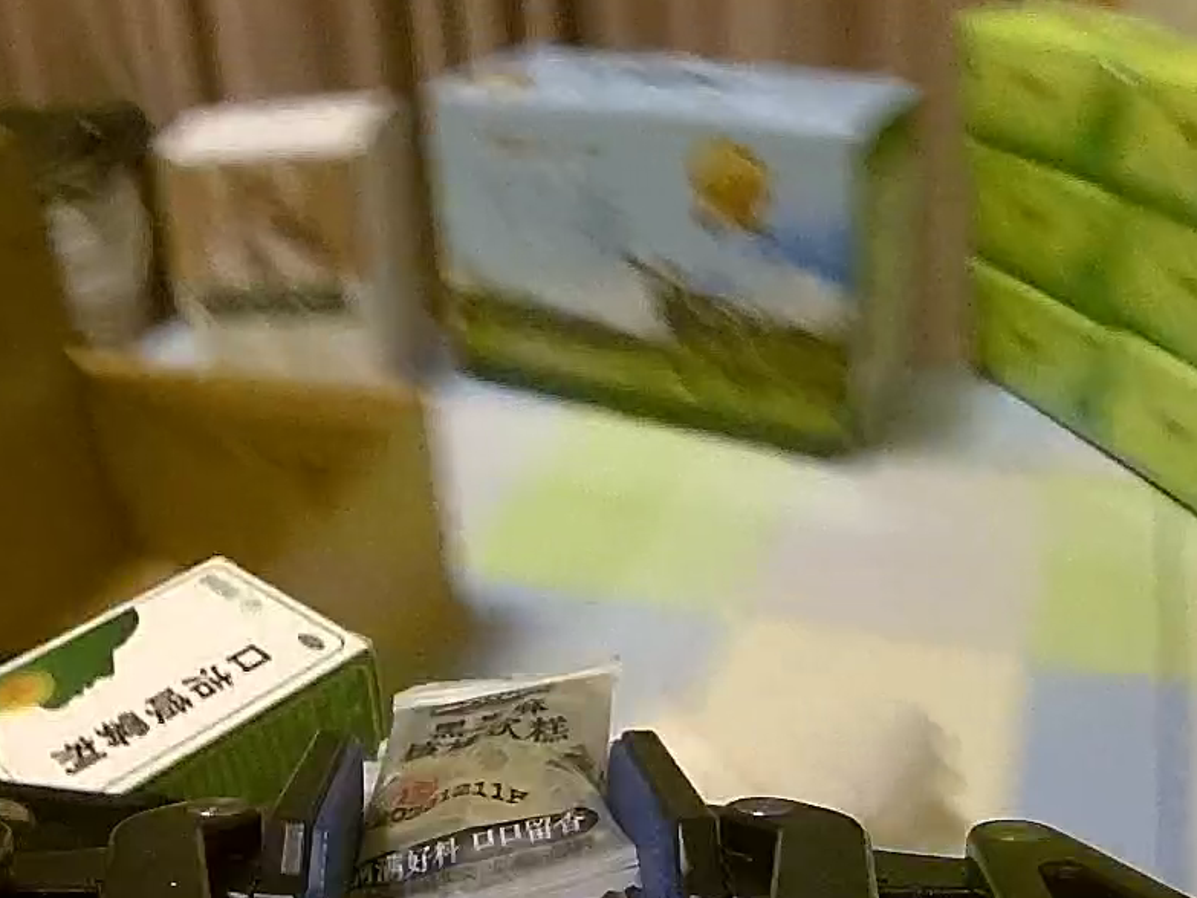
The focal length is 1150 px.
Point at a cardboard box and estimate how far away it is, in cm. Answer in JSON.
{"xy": [661, 236], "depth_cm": 64.4}
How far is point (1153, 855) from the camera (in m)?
0.383
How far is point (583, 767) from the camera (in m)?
0.132
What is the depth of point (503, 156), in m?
0.679
